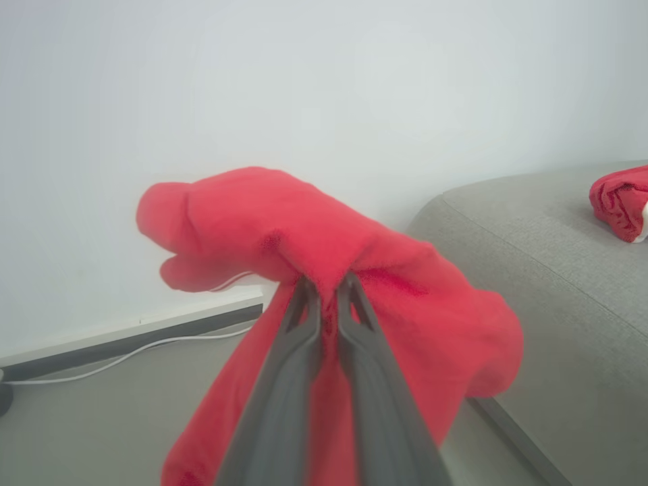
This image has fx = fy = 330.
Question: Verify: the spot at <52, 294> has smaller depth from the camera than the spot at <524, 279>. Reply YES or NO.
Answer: NO.

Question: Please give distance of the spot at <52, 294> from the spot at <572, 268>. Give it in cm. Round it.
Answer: ~82 cm.

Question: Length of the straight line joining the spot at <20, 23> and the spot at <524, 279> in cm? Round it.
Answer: ~71 cm.

